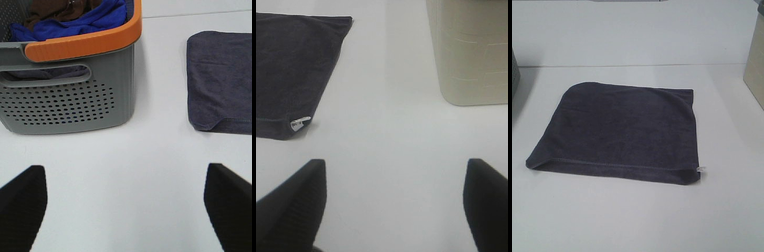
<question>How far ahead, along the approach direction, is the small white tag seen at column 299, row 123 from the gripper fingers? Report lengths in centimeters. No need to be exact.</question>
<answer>30</answer>
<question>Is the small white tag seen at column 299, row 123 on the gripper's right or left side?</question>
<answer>left</answer>
